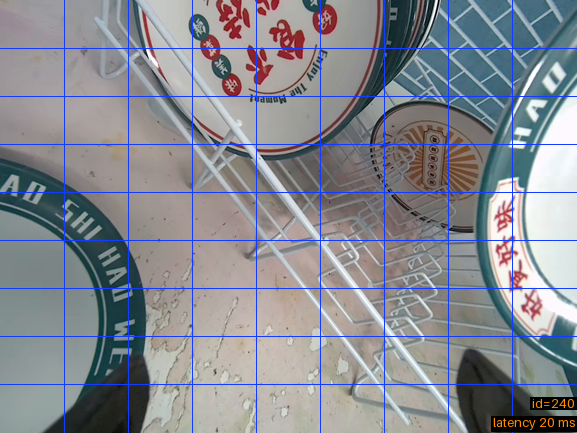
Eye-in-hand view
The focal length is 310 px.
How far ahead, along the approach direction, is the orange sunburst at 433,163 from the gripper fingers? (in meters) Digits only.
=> 0.295
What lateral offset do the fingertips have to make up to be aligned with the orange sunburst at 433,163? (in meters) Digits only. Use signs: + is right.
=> +0.168
